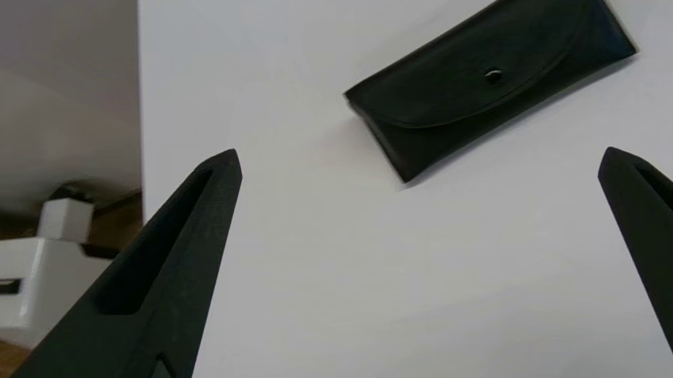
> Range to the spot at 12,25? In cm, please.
around 73.9cm
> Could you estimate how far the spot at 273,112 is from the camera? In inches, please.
around 15.2in
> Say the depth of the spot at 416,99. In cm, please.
around 28.8cm
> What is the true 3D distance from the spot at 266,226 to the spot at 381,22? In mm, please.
around 176mm
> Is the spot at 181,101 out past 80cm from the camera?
no
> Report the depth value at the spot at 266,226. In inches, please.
around 14.2in
